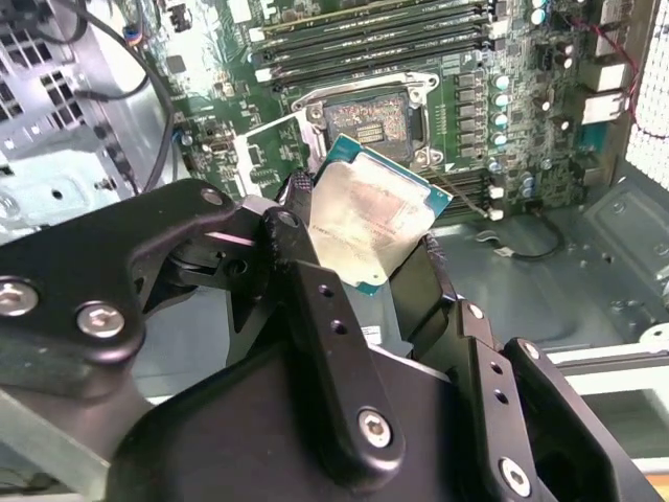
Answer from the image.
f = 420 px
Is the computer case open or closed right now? Open
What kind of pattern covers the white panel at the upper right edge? A grid of small holes
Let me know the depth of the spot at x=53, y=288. About 2.4 inches.
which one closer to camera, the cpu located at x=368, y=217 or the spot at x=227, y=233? The spot at x=227, y=233.
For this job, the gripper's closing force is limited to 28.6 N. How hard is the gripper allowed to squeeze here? The gripper may squeeze with up to 28.6 N of force.
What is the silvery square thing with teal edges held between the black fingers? A computer processor (CPU)
